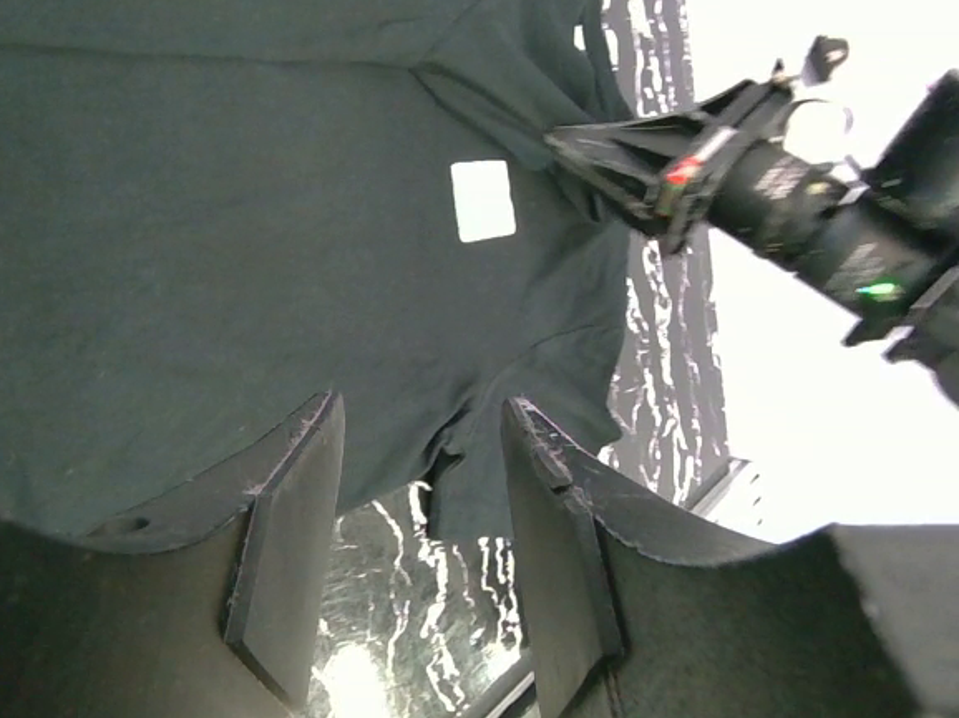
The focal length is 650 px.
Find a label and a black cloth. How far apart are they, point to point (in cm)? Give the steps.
Label: at (485, 211), depth ≈ 41.7 cm
Black cloth: at (186, 140), depth ≈ 28.3 cm
Difference across the image ≈ 14.3 cm
Depth difference = 41.7 − 28.3 = 13.4 cm
Distance = √(difference across the image² + depth difference²) = √(14.3² + 13.4²) = 19.6 cm
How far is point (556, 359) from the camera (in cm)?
47.3
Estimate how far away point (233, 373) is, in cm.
30.2
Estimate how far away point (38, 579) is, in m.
0.042
